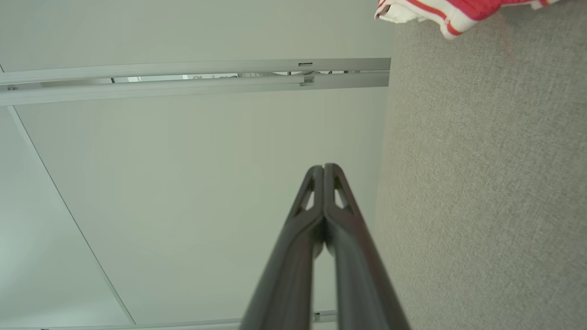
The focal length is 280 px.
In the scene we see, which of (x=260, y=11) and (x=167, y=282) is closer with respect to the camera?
(x=260, y=11)

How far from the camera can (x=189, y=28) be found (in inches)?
26.60

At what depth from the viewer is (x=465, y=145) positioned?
0.210 meters

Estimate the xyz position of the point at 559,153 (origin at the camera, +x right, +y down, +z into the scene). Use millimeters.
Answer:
(136, -5, 132)

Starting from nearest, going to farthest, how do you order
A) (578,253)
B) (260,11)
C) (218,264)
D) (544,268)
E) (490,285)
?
(578,253), (544,268), (490,285), (260,11), (218,264)

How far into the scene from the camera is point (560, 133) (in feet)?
0.428

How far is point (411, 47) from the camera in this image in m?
0.303

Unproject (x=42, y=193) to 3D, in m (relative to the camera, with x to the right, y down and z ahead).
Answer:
(-0.744, 0.086, 0.881)

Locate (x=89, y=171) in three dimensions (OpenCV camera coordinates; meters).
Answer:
(-0.587, 0.019, 0.855)

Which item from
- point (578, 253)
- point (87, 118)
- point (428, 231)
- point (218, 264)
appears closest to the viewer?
point (578, 253)

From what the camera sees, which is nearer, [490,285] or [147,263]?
[490,285]

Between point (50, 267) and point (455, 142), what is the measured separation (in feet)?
4.380

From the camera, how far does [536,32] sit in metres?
0.137

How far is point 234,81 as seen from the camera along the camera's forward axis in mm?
724

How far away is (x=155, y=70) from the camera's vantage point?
2.333 feet

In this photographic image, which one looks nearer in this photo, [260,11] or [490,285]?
[490,285]

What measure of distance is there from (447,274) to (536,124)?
0.159 meters

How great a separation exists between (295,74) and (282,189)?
0.355 meters

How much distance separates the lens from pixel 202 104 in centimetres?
75.4

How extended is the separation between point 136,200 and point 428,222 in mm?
882

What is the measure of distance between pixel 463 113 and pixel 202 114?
2.229 ft

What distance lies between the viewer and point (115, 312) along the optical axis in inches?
46.44

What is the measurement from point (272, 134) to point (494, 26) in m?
0.659
